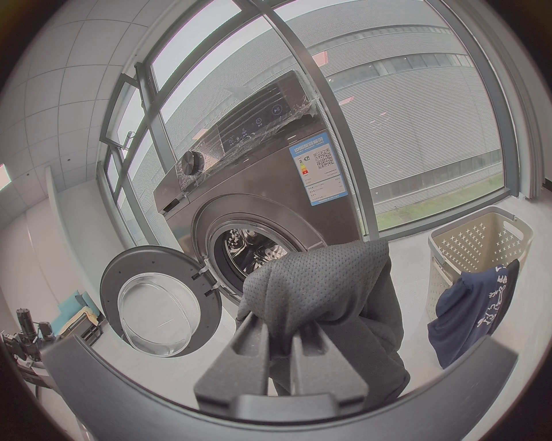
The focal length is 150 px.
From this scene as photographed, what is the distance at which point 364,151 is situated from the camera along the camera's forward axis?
2.663 feet

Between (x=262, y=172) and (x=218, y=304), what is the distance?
1.592 feet

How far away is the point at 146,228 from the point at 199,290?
8.655ft

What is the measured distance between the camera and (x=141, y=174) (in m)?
1.70

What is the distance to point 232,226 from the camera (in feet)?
1.18

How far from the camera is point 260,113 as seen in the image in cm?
22.1

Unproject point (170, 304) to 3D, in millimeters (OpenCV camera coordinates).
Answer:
(-342, 275, 378)

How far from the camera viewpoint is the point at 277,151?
0.24m

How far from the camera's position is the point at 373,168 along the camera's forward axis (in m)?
0.83

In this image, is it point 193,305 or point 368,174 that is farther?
point 368,174

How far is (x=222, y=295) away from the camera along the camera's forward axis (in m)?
0.54

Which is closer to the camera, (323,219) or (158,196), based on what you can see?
(323,219)

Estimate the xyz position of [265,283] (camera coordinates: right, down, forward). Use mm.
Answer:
(-6, 33, 72)

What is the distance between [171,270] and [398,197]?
4.218 feet

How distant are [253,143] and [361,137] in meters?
0.87

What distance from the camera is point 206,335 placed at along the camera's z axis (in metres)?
0.45

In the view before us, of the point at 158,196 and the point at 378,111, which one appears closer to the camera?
the point at 158,196
